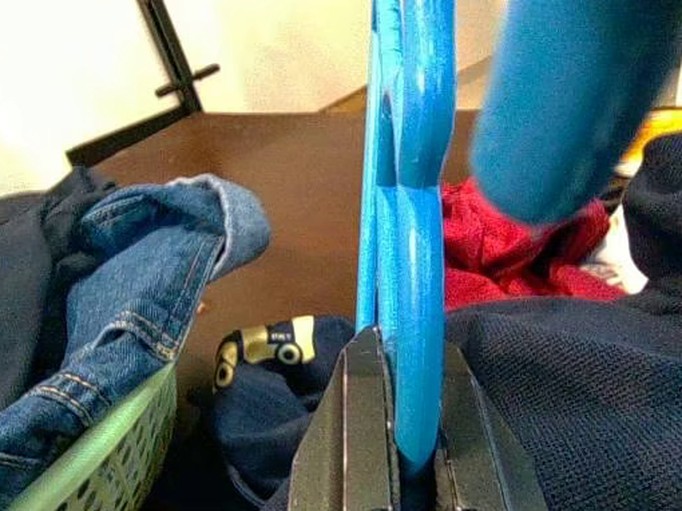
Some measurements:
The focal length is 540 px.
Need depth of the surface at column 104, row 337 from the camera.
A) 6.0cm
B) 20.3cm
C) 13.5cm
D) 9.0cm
B

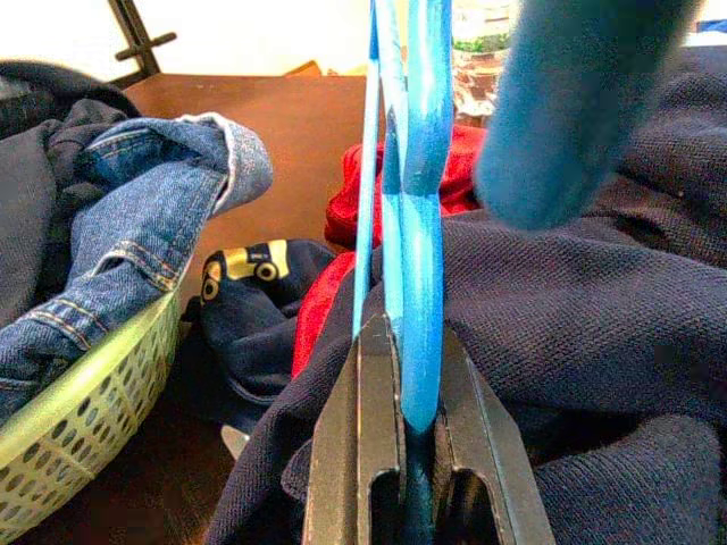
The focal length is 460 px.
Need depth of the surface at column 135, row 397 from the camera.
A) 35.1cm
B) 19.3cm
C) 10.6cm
B

